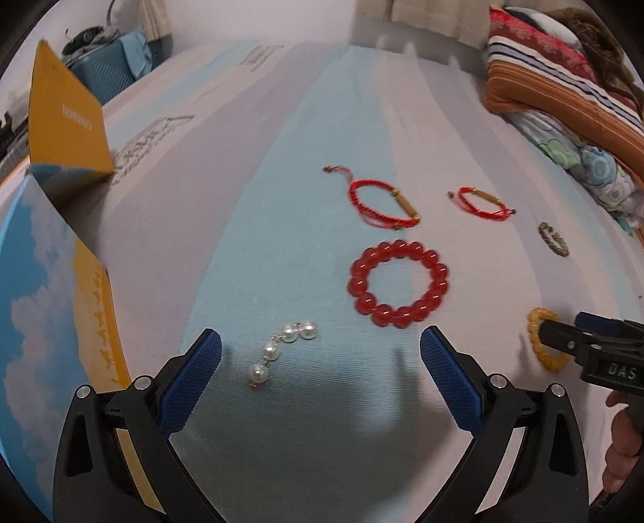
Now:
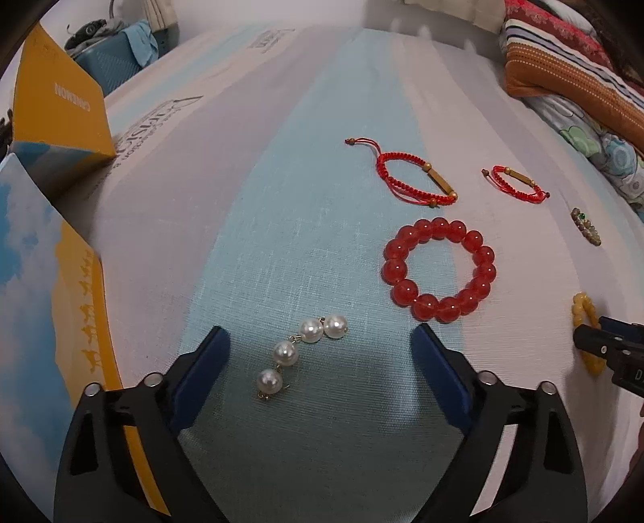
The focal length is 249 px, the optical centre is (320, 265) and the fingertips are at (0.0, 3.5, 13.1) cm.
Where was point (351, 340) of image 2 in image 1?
[321, 340]
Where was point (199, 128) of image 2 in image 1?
[193, 151]
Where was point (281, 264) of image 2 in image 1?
[266, 279]
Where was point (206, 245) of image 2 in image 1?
[202, 262]
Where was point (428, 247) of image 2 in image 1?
[389, 264]
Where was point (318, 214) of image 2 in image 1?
[297, 236]
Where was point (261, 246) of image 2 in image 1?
[249, 264]
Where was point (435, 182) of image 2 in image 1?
[401, 206]
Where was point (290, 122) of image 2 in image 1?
[275, 148]
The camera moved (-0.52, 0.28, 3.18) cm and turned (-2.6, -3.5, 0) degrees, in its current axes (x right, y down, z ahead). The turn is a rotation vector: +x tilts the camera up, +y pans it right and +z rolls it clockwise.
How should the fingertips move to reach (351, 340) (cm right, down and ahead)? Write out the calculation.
Match in image 1: (321, 340)
Lens distortion: small
Corrected for the turn = (321, 340) rotated by (2.6, 3.5, 0) degrees = (336, 328)
Shift in x = 336 - 351 = -15 px
Pixels from centre = 336 - 320 = 16 px
Depth = (focal length · move right - pixels from centre · move ahead) / shift = (249 · (-0.52) - 16 · 3.18) / (-15) = (-129.48 - 50.88) / (-15) = -180.36 / (-15) = 12.0 cm
Right of the camera = (x - centre x) · depth / focal length = (351 - 320) · 12.0 / 249 = 1.5 cm
Down from the camera = (y - centre y) · depth / focal length = (340 - 265) · 12.0 / 249 = 3.6 cm
Offset = (right, down, depth) - fingertips = (1.5, 3.6, 12.0) - (0.0, 3.5, 13.1) = (1.5, 0.1, -1.1) cm
Between the fingers? yes
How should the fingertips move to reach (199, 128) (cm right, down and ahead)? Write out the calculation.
Match in image 1: (193, 151)
Lens distortion: too large to triangulate
Depth ≈ 23.4 cm
Right of the camera ≈ -14.1 cm
Down from the camera ≈ -16.1 cm
Offset = (right, down, depth) - fingertips = (-14.1, -16.1, 23.4) - (0.0, 3.5, 13.1) = (-14.1, -19.6, 10.3) cm
Between the fingers? no
